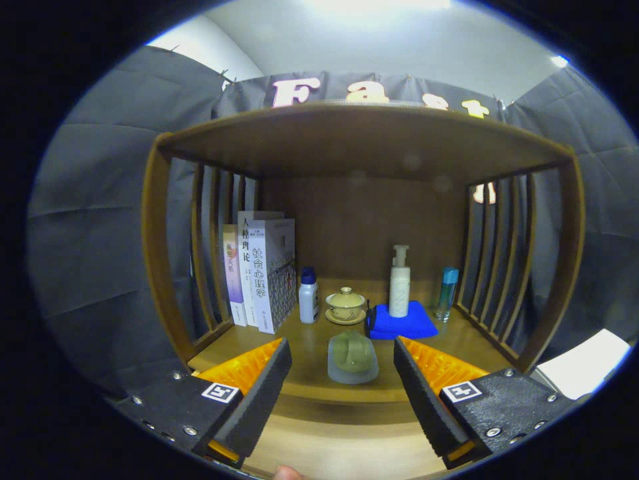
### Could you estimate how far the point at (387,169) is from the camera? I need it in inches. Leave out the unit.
15.5

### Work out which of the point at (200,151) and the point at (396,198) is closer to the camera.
point at (200,151)

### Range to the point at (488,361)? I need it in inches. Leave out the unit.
8.9

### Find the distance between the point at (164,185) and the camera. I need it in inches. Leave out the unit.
9.0

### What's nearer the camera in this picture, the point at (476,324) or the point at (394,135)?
point at (394,135)

